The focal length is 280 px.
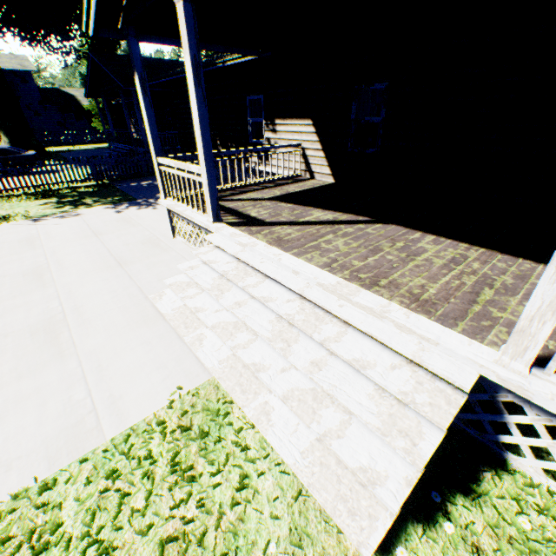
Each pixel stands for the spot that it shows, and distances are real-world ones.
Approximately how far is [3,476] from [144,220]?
773cm

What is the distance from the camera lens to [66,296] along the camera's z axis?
528 cm

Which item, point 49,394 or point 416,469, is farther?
point 49,394

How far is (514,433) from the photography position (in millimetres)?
2537

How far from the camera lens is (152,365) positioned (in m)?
3.78

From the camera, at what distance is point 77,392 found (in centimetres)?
343

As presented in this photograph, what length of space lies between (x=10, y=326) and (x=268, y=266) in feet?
14.3

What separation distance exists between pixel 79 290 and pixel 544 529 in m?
7.06

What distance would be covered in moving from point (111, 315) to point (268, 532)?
399cm

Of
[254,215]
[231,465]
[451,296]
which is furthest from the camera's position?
[254,215]

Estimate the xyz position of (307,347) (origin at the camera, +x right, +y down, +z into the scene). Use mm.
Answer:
(337, 811, 3223)

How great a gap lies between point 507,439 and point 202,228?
19.3 ft

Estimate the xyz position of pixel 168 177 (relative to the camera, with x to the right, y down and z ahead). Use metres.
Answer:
(-2.64, -2.41, 6.69)

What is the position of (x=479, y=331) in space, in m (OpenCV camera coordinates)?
(2.04, 0.54, 2.81)

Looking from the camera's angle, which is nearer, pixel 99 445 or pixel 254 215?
pixel 99 445

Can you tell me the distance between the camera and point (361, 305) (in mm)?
3137

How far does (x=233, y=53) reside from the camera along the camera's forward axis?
7438 mm

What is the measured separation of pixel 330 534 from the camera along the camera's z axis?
2230 mm

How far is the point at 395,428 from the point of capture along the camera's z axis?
7.81 ft

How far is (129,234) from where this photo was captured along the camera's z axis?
8008 mm

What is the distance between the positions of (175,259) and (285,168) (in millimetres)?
6027

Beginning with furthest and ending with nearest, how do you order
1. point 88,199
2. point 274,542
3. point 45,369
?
point 88,199 > point 45,369 > point 274,542
